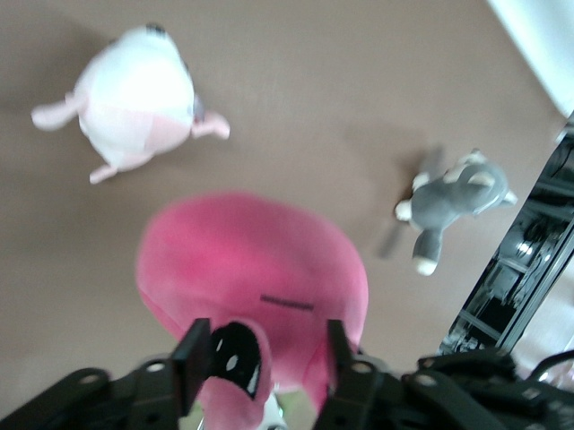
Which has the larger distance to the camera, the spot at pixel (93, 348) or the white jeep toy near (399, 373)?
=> Not in the image.
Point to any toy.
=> (260, 269)
